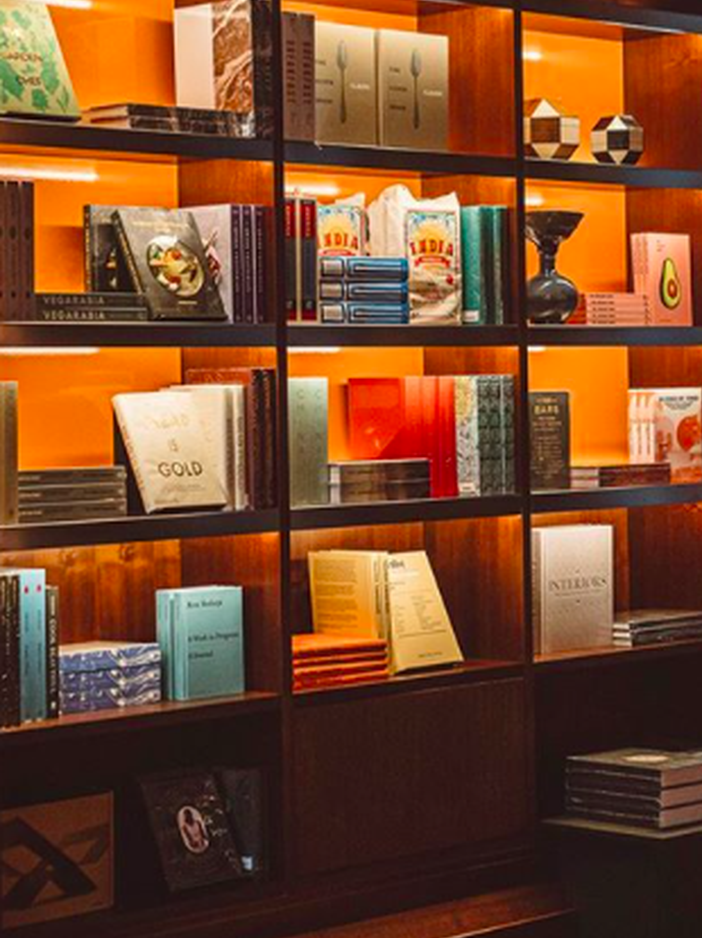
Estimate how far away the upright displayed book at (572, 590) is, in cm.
491.8
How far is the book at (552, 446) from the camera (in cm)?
483.6
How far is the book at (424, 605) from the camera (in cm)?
460.5
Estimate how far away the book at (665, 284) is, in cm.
513.3
